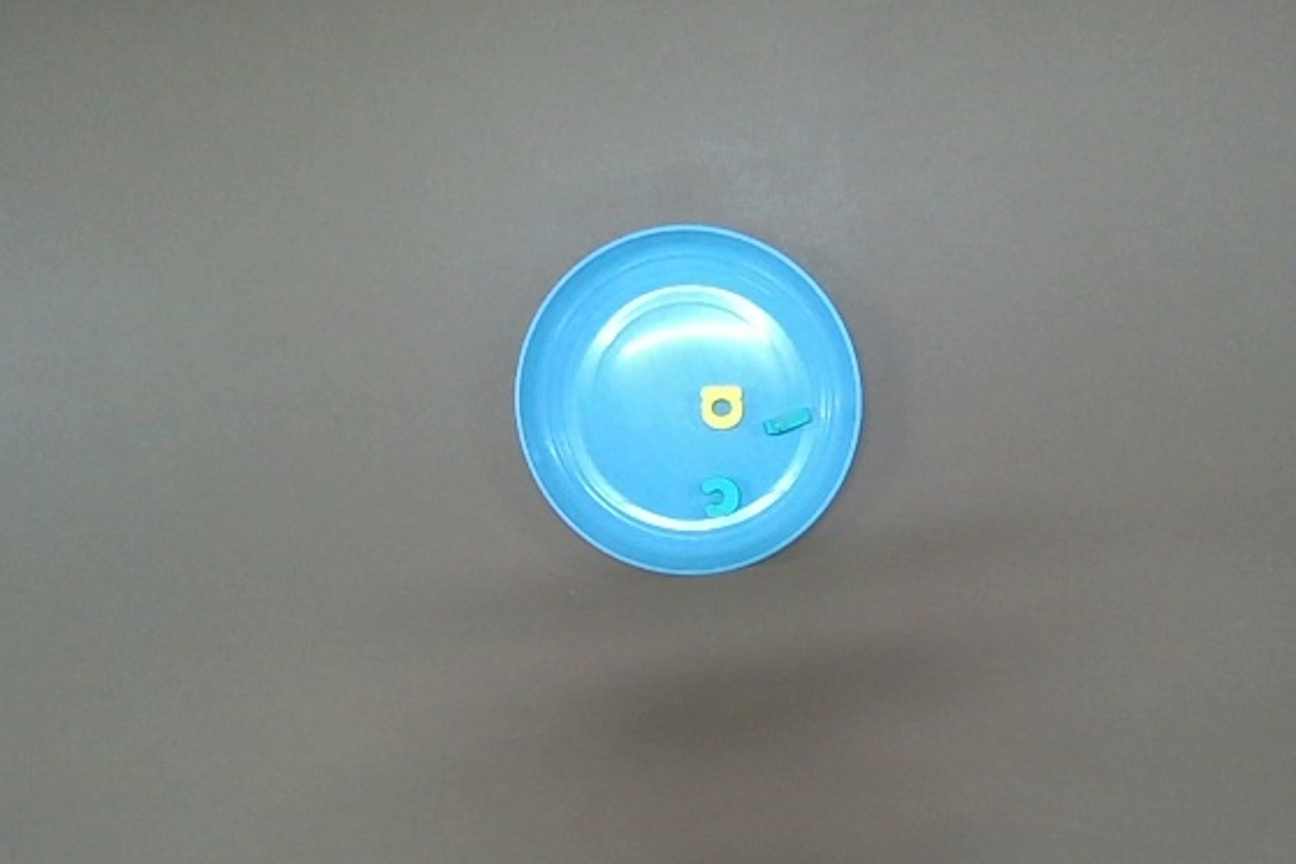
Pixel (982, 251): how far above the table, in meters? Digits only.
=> 0.000
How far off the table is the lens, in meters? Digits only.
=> 0.543
